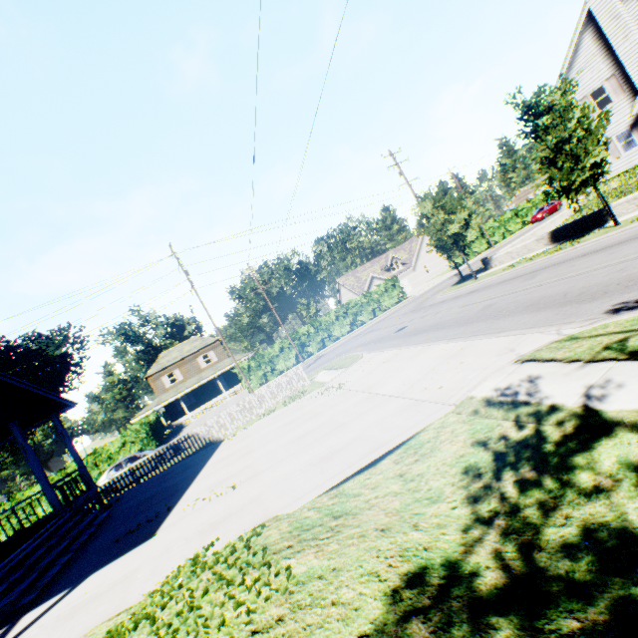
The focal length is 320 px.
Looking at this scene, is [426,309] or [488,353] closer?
[488,353]

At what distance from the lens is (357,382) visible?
13.0m

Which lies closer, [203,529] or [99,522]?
[203,529]

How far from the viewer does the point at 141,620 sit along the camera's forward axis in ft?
13.2

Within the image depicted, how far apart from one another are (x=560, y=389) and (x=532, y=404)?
1.60 ft

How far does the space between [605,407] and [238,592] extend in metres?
5.00

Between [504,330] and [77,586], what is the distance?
11.7 meters

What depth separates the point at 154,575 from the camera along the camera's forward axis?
17.8 feet

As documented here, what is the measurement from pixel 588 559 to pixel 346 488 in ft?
11.5

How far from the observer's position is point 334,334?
120ft

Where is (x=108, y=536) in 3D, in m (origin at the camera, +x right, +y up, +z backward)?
(-5.61, -5.80, -8.49)

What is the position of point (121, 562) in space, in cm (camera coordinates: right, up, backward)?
(-405, -499, -653)

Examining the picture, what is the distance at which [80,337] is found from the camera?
50625 mm

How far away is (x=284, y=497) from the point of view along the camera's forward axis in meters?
6.03

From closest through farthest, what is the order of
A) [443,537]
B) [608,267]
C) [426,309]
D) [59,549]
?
1. [443,537]
2. [59,549]
3. [608,267]
4. [426,309]

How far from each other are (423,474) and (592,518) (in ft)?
7.42

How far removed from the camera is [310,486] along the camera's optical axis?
19.6ft

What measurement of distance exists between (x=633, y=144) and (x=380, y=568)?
32255 millimetres

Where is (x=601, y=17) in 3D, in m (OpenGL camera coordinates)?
(17.82, 19.01, -20.11)

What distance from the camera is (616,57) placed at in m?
20.8

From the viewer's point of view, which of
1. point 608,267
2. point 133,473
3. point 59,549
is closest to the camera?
point 59,549

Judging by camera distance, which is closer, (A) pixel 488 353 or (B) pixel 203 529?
(B) pixel 203 529

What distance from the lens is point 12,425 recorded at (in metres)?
10.4
